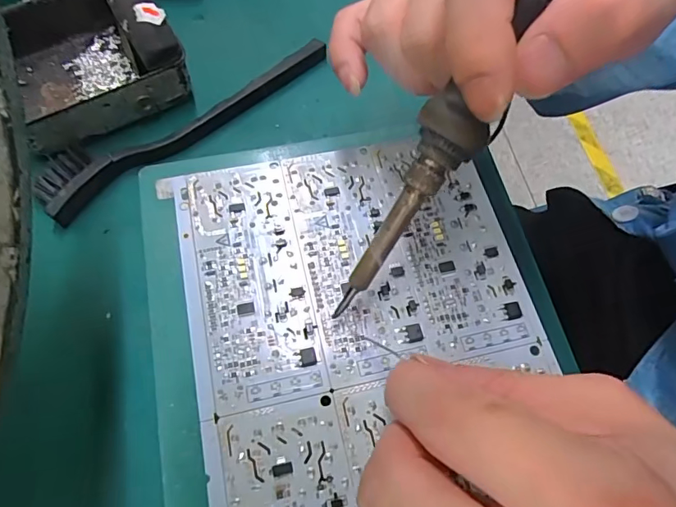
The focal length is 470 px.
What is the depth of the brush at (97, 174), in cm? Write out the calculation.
Opposite edges: (45, 212), (314, 40)
Real span across the line of sight ≈ 16.8 cm
Span in pixels = sqrt((314 - 45)^2 + (212 - 40)^2) = 319 px
Depth = focal length * real span / span in pixels = 470 * 16.8 / 319 = 24.8 cm
